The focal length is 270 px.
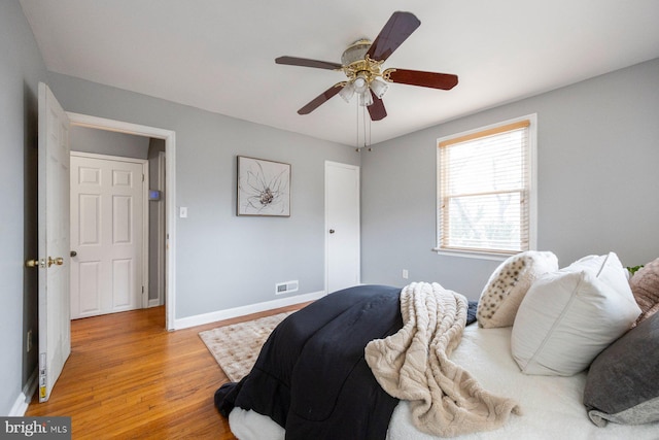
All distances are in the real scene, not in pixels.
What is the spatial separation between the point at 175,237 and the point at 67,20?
188cm

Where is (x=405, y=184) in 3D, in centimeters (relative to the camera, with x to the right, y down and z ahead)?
(109, -50, 390)

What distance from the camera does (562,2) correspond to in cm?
161

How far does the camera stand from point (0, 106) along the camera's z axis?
1.37 meters

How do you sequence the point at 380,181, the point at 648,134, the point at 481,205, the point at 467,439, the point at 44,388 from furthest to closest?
1. the point at 380,181
2. the point at 481,205
3. the point at 648,134
4. the point at 44,388
5. the point at 467,439

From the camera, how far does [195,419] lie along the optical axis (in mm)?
1598

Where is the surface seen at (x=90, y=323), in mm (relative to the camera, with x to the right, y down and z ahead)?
(-2715, 1168, 3084)

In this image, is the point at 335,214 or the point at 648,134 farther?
the point at 335,214

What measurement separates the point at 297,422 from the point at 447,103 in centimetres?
308

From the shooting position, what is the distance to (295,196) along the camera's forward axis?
3.84m

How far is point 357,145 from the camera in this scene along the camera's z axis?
14.5 ft

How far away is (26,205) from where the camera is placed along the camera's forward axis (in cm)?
176

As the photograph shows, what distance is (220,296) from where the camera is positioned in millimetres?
3213

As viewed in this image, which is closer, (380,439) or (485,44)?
(380,439)

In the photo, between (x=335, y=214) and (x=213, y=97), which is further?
(x=335, y=214)

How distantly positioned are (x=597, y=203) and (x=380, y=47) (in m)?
2.38

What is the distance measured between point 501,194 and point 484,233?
472 millimetres

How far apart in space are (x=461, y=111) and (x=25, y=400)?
14.3 feet

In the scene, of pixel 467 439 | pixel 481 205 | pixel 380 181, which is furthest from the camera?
pixel 380 181

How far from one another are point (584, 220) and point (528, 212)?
428mm

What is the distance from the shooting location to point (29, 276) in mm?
1827

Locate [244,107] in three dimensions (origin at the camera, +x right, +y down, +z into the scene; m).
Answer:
(-0.95, -1.25, 3.04)

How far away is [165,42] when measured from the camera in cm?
197
